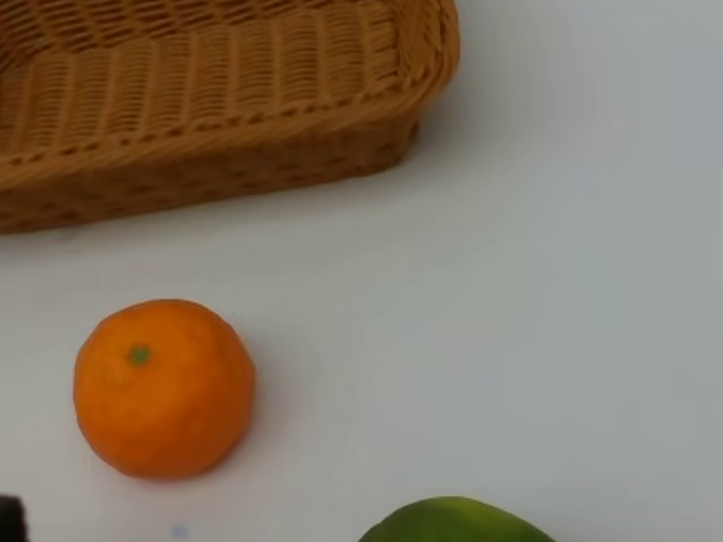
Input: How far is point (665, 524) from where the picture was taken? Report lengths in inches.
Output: 15.3
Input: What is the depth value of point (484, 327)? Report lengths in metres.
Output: 0.467
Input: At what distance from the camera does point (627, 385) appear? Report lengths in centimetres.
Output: 43.1
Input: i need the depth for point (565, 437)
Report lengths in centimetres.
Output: 42.2
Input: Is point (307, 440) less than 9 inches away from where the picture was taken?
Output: no
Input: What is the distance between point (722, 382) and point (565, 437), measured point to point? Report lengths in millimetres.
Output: 64
